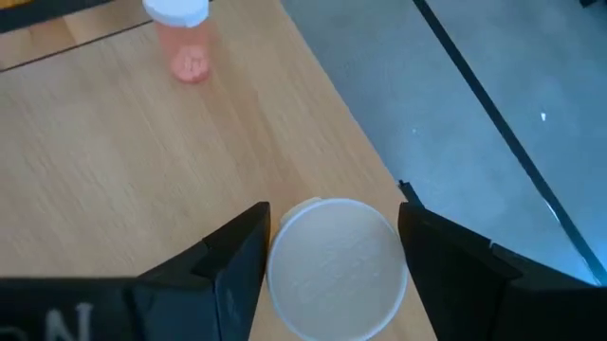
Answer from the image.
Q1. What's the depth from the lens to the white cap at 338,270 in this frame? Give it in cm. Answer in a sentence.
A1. The depth of the white cap at 338,270 is 9.6 cm.

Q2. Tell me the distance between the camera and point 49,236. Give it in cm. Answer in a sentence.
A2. Along the camera's viewing axis, point 49,236 is 14.5 cm out.

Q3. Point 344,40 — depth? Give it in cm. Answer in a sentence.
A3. Along the camera's viewing axis, point 344,40 is 133.7 cm out.

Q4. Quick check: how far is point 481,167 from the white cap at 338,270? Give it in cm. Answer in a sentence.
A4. Point 481,167 and the white cap at 338,270 sit about 146.6 cm from each other.

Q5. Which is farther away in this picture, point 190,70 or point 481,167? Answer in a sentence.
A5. Of point 190,70 and point 481,167, the camera is farther from point 481,167.

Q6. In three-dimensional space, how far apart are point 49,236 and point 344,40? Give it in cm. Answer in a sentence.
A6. distance from point 49,236 to point 344,40 is roughly 136.8 cm

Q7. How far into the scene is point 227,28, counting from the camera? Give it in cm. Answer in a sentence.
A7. Point 227,28 is at a depth of 18.9 cm.

